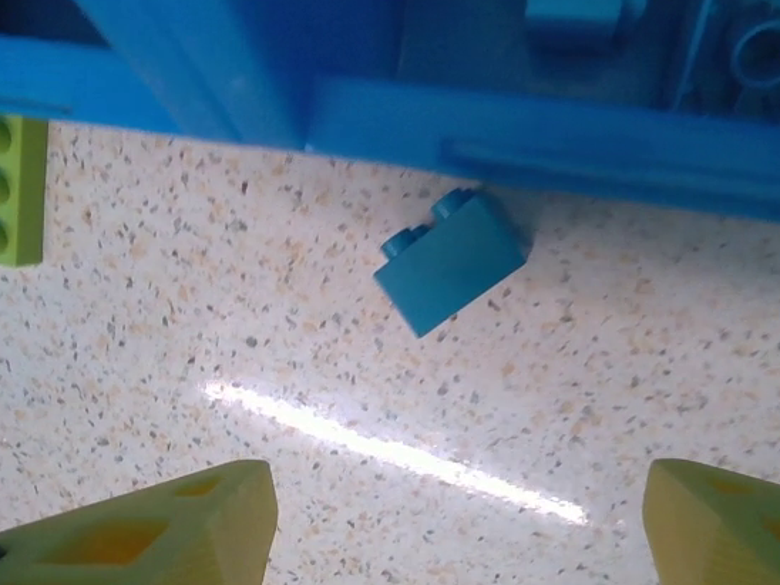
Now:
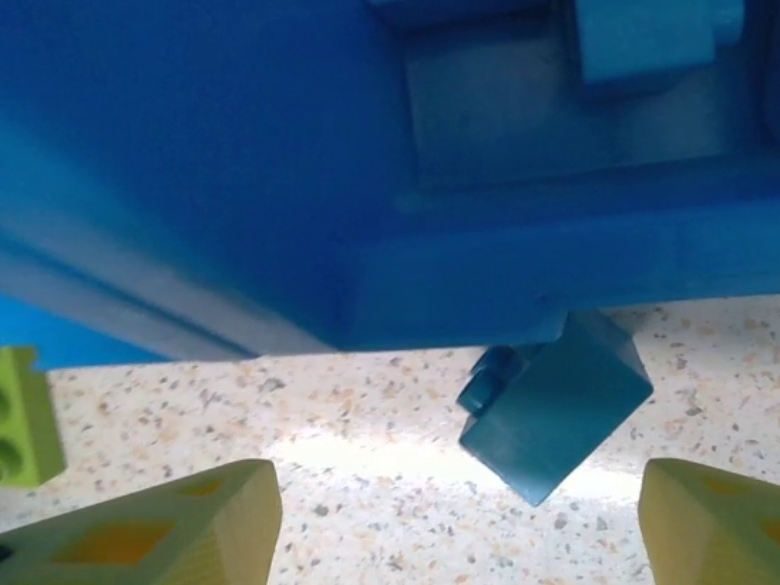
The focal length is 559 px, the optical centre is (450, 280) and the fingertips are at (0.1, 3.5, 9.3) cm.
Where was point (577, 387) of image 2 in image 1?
[469, 249]
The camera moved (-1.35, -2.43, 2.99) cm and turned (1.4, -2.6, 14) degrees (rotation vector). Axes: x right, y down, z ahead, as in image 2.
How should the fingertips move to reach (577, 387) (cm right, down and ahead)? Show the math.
Match in image 1: (469, 249)
Lens distortion: small
Without the rotation = (469, 249) rotated by (-1.4, 2.6, -14) degrees = (488, 256)
Parallax in y = 256 - 387 = -131 px
Pixels from centre = 256 - 280 = -24 px
Depth = (focal length * move down - pixels from centre * move ahead) / parallax = (559 * (-2.43) - (-24) * 2.99) / (-131) = (-1358.37 - (-71.76)) / (-131) = -1286.61 / (-131) = 9.8 cm
Right of the camera = (x - centre x) * depth / focal length = (577 - 450) * 9.8 / 559 = 2.2 cm
Down from the camera = (y - centre y) * depth / focal length = (387 - 280) * 9.8 / 559 = 1.9 cm
From the fingertips = (right, down, depth) - fingertips = (2.2, 1.9, 9.8) - (0.1, 3.5, 9.3) = (2.1, -1.6, 0.5) cm
Between the fingers? maybe
